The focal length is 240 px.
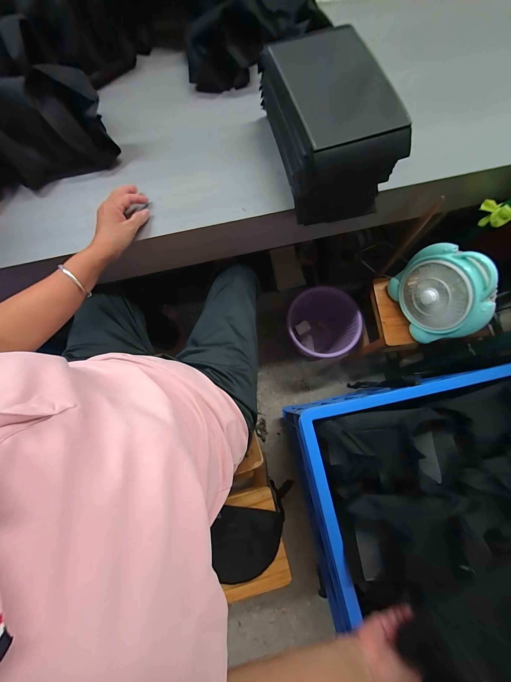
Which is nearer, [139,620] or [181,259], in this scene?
[139,620]

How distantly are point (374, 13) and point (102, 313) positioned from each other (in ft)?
3.168

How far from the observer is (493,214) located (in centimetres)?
58.7

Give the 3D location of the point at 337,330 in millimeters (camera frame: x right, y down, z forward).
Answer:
(381, -48, 1128)

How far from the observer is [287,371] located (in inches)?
44.62

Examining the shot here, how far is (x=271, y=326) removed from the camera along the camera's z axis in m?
1.076

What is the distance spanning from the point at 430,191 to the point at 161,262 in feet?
2.014

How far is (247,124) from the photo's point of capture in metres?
0.547

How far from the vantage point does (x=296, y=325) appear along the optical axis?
115.4 cm

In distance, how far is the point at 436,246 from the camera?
60.9 centimetres

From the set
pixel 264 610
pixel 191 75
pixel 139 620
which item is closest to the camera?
pixel 139 620

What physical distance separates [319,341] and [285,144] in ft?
2.819

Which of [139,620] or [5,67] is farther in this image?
[5,67]

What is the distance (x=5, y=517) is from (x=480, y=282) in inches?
31.50

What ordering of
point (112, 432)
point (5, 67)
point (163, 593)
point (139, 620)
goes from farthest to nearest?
point (5, 67) → point (112, 432) → point (163, 593) → point (139, 620)

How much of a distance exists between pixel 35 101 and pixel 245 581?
1.030 meters

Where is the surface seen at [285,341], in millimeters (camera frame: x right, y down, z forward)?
(134, 3, 1098)

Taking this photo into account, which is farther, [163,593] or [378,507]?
[378,507]

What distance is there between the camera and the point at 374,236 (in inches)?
35.78

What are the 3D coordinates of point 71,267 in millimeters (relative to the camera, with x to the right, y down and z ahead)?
(-308, -124, 408)

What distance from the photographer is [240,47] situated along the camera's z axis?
502 millimetres

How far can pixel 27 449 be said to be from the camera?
0.168 meters

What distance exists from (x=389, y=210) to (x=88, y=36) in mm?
742
